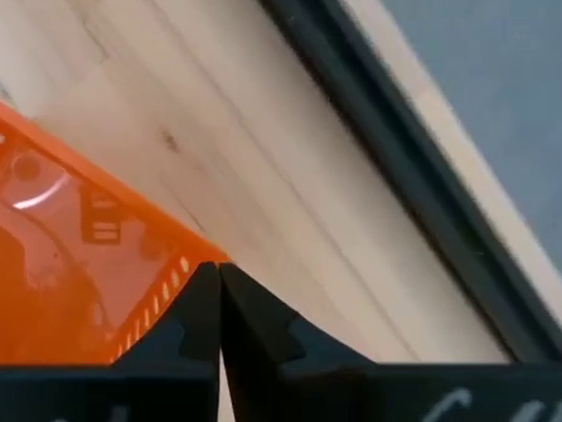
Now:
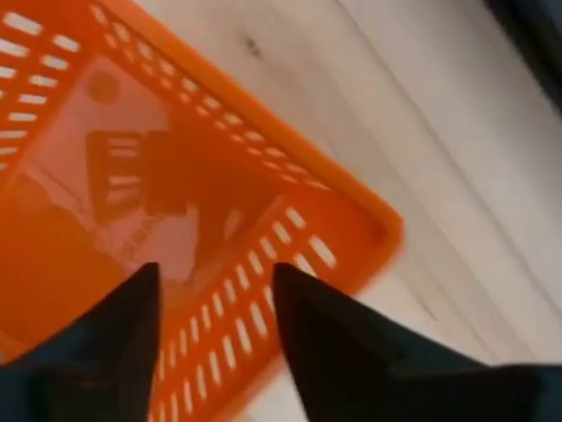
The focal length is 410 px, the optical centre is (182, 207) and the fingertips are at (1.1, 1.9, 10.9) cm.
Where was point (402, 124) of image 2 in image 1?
[288, 205]
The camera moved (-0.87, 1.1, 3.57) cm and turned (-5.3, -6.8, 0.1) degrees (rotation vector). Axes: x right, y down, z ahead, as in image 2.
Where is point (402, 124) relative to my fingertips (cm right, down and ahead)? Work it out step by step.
Match in image 1: (288, 205)
Lens distortion: small
With the camera's turn undone = (288, 205) rotated by (5.3, 6.8, -0.1) degrees = (342, 166)
Parallax in x = 342 - 402 = -60 px
Pixels from centre = 342 - 182 = 160 px
Depth = (focal length * move right - pixels from centre * move ahead) / parallax = (410 * (-0.87) - 160 * 3.57) / (-60) = (-356.7 - 571.2) / (-60) = -927.9 / (-60) = 15.5 cm
Right of the camera = (x - centre x) * depth / focal length = (402 - 182) * 15.5 / 410 = 8.3 cm
Down from the camera = (y - centre y) * depth / focal length = (124 - 207) * 15.5 / 410 = -3.1 cm
Offset = (right, down, depth) - fingertips = (8.3, -3.1, 15.5) - (1.1, 1.9, 10.9) = (7.2, -5.0, 4.6) cm
Would closing now pinch that exact spot? no
